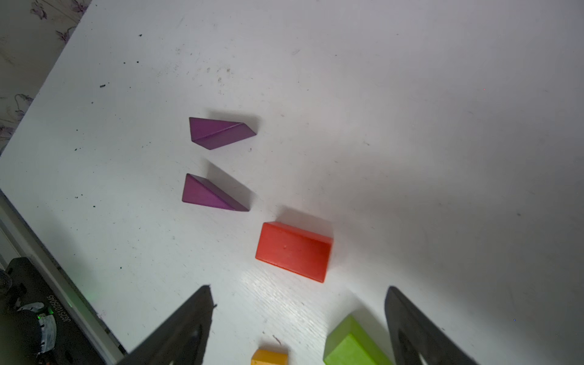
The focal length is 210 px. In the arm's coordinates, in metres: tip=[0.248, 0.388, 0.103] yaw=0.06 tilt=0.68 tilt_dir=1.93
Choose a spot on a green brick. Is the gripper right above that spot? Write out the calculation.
Green brick: pixel (349, 347)
Going straight down, the gripper lands at: (315, 267)
Offset right in the picture ≈ 0.024 m
Offset up in the picture ≈ -0.049 m
Picture right, in the arm's axes = (cos(yaw), sin(yaw)) = (cos(0.06), sin(0.06)) = (0.998, 0.060)
Picture up, in the arm's axes = (-sin(yaw), cos(yaw)) = (-0.060, 0.998)
Move = offset right × picture right + offset up × picture up = 0.024 × (0.998, 0.060) + (-0.049) × (-0.060, 0.998) = (0.027, -0.047) m
Target = tip + move = (0.248, 0.388) + (0.027, -0.047) = (0.275, 0.341) m
Distance to move = √(0.027² + (-0.047)²) = 0.054 m
Lined up (within 0.02 m)? 0.054 ≥ 0.02, so no
